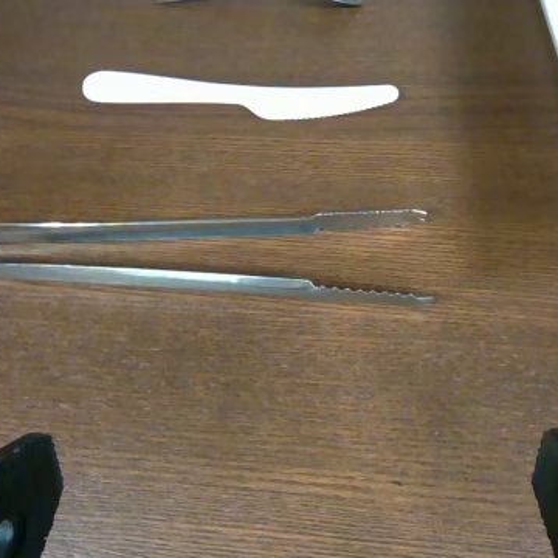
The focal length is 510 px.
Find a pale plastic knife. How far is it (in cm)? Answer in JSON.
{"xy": [239, 93], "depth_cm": 27.3}
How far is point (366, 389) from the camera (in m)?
0.195
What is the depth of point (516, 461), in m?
0.178
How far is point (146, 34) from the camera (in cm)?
30.4
